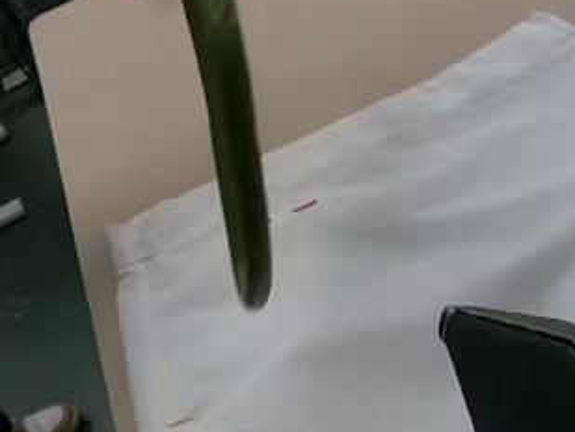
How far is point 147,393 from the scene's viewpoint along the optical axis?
291 mm

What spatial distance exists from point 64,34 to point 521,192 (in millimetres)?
410

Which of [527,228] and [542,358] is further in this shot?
[527,228]

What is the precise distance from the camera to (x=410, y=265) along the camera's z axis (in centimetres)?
30.0

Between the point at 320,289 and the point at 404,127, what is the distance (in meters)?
0.103

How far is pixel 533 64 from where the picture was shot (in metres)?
0.370

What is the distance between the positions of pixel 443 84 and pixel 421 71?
2.0 centimetres

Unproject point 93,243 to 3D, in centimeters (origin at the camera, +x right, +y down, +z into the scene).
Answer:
(-10.0, 1.4, 37.2)

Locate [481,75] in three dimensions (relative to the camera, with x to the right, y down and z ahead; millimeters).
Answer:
(91, -67, 378)

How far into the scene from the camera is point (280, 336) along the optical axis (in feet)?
0.958

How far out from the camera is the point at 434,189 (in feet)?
1.079

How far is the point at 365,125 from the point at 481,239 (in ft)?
0.336

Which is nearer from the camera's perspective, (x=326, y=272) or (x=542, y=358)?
(x=542, y=358)

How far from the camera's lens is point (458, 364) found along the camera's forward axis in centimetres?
10.4

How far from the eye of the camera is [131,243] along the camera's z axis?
0.363 m

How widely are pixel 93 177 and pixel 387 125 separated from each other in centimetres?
16.8

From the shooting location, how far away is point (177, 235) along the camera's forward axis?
1.169 feet

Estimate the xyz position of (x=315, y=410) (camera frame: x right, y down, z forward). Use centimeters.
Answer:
(1.0, 6.9, 26.2)

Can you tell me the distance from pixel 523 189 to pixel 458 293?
5.7 centimetres

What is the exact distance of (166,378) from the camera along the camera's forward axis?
293 millimetres
